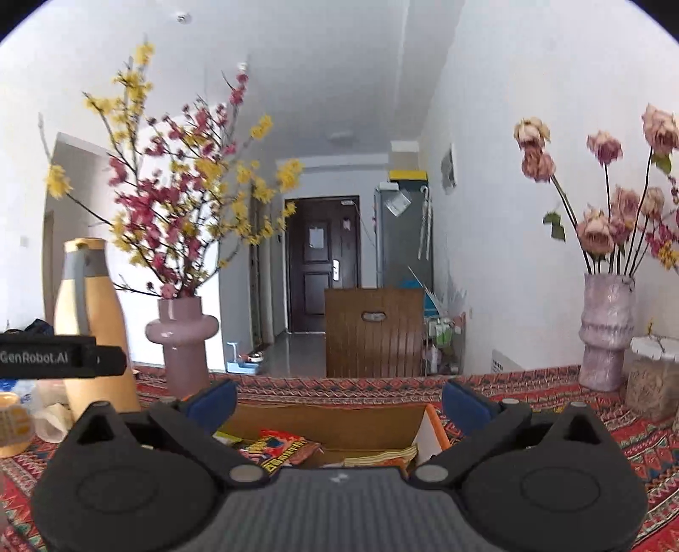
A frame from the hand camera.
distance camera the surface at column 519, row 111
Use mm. approximately 942 millimeters
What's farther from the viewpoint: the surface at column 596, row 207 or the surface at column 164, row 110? the surface at column 164, row 110
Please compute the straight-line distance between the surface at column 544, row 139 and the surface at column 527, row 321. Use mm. approximately 856 millimeters
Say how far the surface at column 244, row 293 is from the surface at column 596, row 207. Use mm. approximately 3221 millimeters
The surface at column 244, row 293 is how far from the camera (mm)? approximately 3325 millimeters
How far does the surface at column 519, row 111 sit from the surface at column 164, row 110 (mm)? approximately 3233 millimeters
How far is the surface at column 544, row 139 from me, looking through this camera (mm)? approximately 442 millimeters
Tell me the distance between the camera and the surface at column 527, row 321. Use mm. approximately 1116 millimeters
